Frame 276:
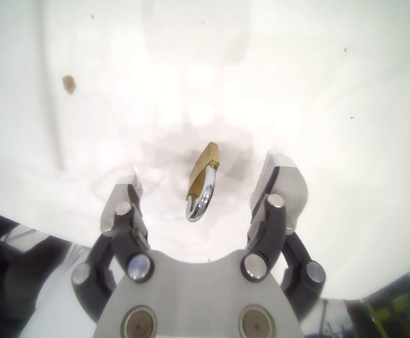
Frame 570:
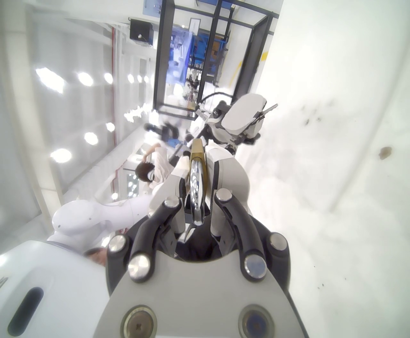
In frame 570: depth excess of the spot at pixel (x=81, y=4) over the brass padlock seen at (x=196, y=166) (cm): 268.2
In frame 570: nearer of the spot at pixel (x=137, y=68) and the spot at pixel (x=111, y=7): spot at pixel (x=111, y=7)
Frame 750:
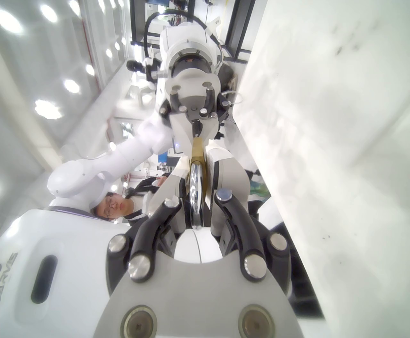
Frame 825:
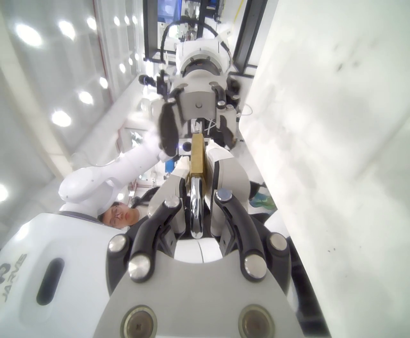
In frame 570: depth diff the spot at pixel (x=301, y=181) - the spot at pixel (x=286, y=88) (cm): -7.9
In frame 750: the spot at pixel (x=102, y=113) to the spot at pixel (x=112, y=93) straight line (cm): 81.3
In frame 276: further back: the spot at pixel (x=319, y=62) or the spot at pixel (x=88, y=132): spot at pixel (x=88, y=132)
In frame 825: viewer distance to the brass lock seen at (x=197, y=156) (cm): 10.4
